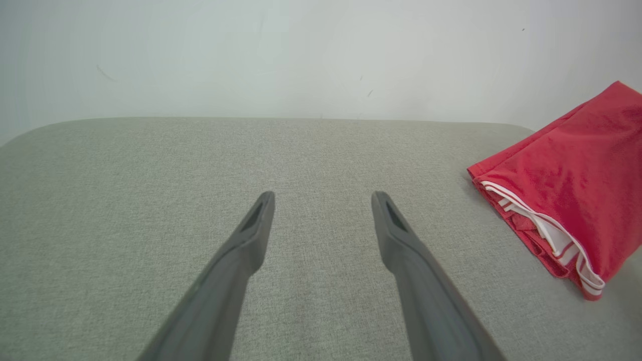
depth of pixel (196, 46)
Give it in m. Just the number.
0.481
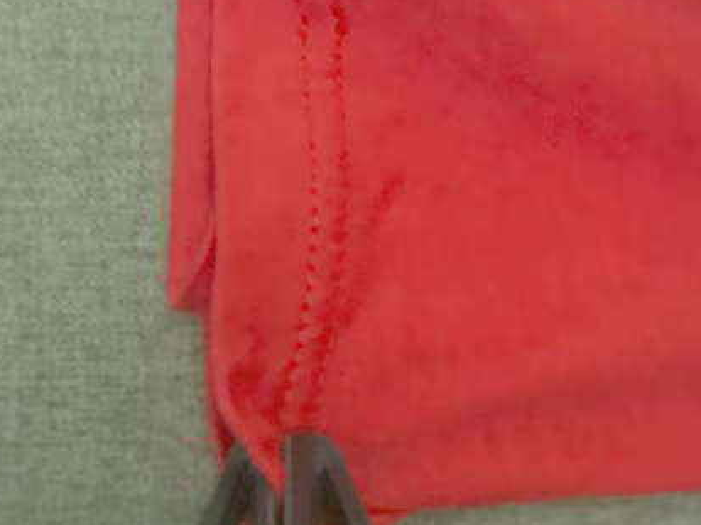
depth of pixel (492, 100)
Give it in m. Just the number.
0.122
